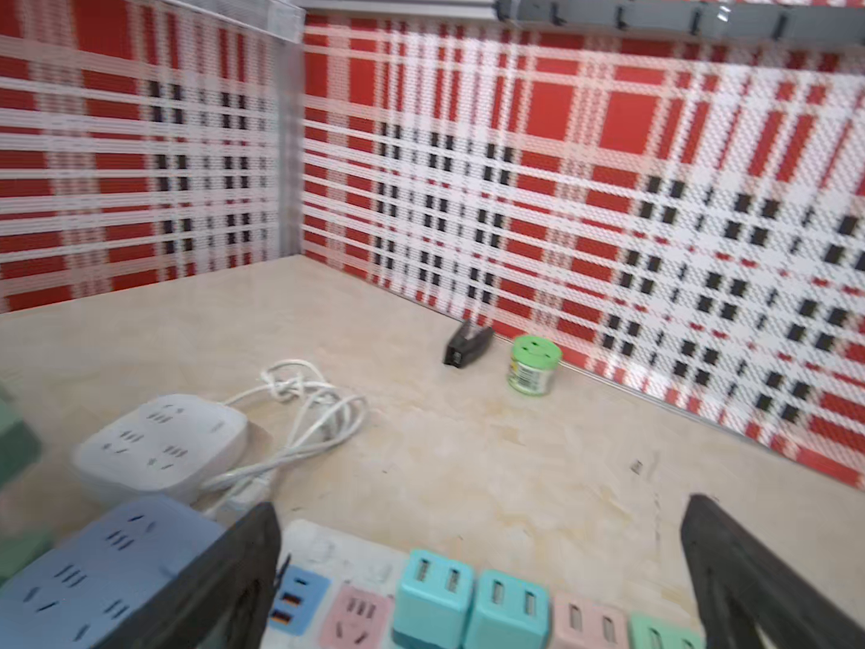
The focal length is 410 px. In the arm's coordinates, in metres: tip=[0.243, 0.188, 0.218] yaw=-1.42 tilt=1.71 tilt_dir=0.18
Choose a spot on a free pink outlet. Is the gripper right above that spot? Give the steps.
Free pink outlet: at (356, 622)
Spot straight below the gripper: below the image
Gap right in the image ≈ -0.038 m
Gap up in the image ≈ 0.097 m
Image right, in the arm's axes = (cos(yaw), sin(yaw)) = (cos(-1.42), sin(-1.42)) = (0.150, -0.989)
Image up, in the arm's axes = (-sin(yaw), cos(yaw)) = (0.989, 0.150)
Move = gap right · image right + gap up · image up = -0.038 · (0.150, -0.989) + 0.097 · (0.989, 0.150) = (0.090, 0.052) m
New position = tip + move = (0.243, 0.188) + (0.090, 0.052) = (0.333, 0.240) m
Distance to move = √(0.090² + 0.052²) = 0.104 m
Lined up (within 0.02 m)? 0.104 ≥ 0.02, so no
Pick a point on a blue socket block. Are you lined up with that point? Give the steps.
Blue socket block: at (433, 596)
Spot straight below the gripper: below the image
Gap right in the image ≈ 0.003 m
Gap up in the image ≈ 0.084 m
Image right, in the arm's axes = (cos(yaw), sin(yaw)) = (cos(-1.42), sin(-1.42)) = (0.150, -0.989)
Image up, in the arm's axes = (-sin(yaw), cos(yaw)) = (0.989, 0.150)
Move = gap right · image right + gap up · image up = 0.003 · (0.150, -0.989) + 0.084 · (0.989, 0.150) = (0.084, 0.010) m
New position = tip + move = (0.243, 0.188) + (0.084, 0.010) = (0.327, 0.198) m
Distance to move = √(0.084² + 0.010²) = 0.085 m
Lined up (within 0.02 m)? 0.085 ≥ 0.02, so no
